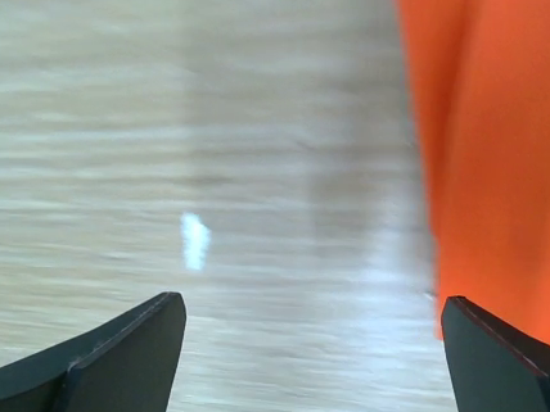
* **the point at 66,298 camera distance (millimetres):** 293
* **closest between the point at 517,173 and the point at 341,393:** point at 517,173
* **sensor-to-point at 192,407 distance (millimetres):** 275
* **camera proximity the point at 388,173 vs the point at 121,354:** point at 121,354
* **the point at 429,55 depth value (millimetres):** 182
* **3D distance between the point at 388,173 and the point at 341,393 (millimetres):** 111
